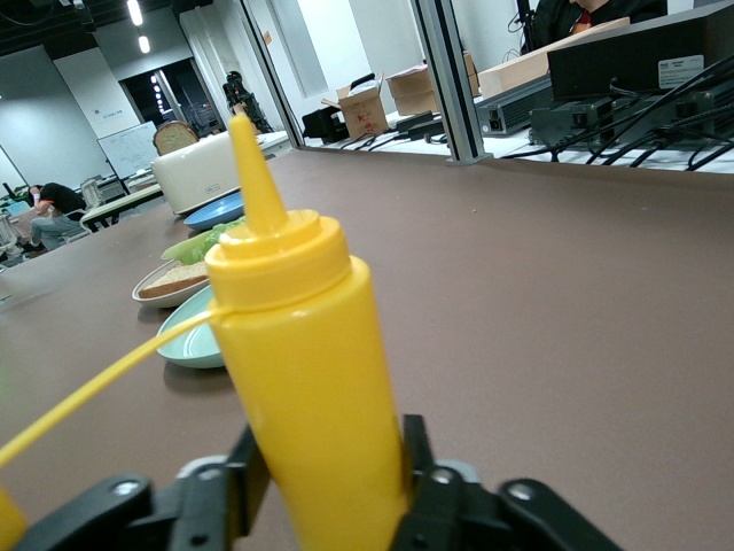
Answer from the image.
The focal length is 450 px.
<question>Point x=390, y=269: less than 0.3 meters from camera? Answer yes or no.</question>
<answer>No</answer>
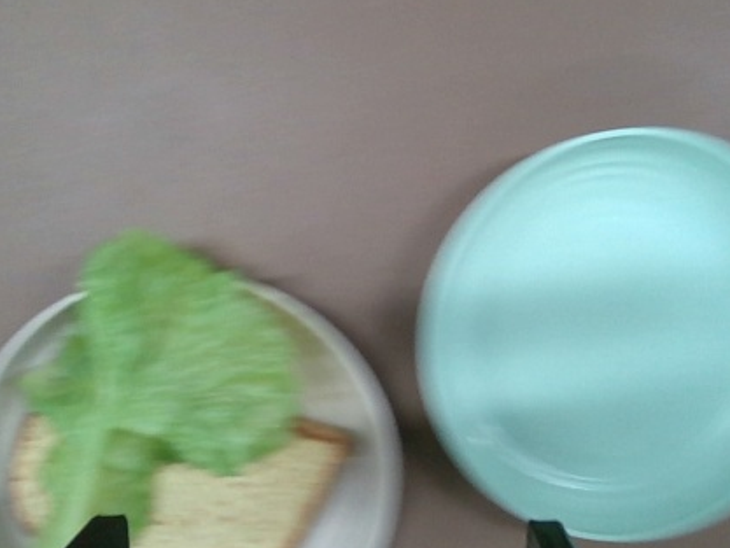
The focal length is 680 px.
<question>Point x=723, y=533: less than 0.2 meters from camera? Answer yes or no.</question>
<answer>No</answer>
